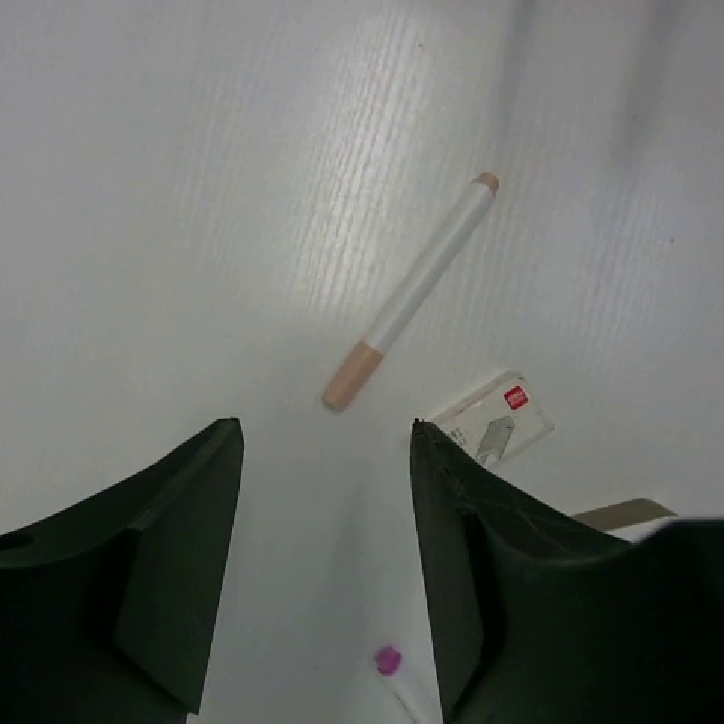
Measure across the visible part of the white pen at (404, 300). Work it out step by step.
Physical size ~ 12.5 cm
Edges: (329, 406), (494, 175)
Size in the image = sqrt((494 - 329)**2 + (406 - 175)**2) = 284 px
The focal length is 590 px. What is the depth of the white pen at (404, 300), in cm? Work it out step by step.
Depth = focal length * physical size / size in the image = 590 * 12.5 / 284 = 26.0 cm
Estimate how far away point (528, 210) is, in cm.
26.5
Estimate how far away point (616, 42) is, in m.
0.263
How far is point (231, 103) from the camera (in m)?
0.257
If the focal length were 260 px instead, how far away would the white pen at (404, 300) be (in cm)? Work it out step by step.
Depth = focal length * physical size / size in the image = 260 * 12.5 / 284 = 11.4 cm
